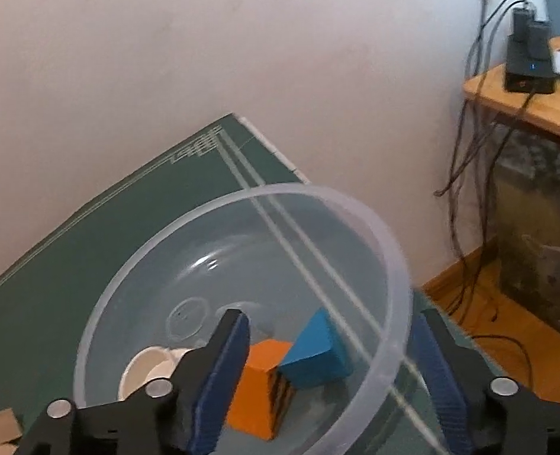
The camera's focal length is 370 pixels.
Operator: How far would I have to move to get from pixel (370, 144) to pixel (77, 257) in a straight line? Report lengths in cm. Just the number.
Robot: 52.1
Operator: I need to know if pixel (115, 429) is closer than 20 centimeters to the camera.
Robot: Yes.
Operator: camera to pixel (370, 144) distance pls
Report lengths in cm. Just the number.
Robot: 64.7
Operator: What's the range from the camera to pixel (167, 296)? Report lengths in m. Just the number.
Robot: 0.274
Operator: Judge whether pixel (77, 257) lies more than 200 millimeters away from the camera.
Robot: Yes.
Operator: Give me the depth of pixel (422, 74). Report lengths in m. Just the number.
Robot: 0.601
